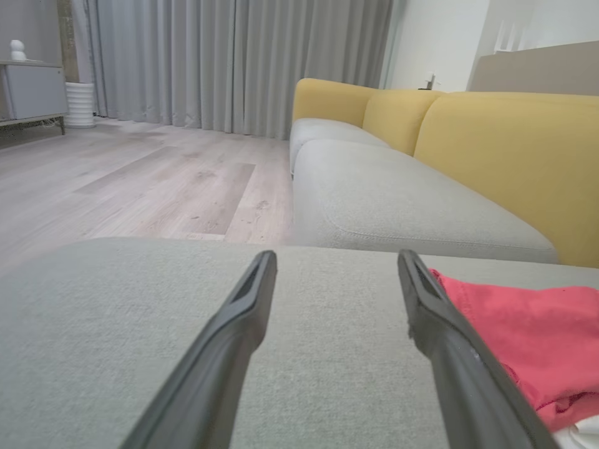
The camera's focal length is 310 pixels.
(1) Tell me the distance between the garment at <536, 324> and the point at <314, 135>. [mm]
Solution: 1563
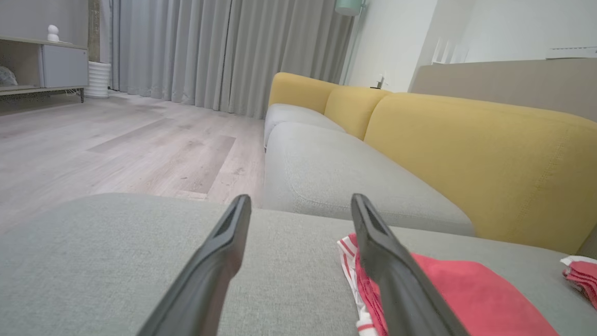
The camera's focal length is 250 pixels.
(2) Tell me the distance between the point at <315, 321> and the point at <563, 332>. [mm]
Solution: 299
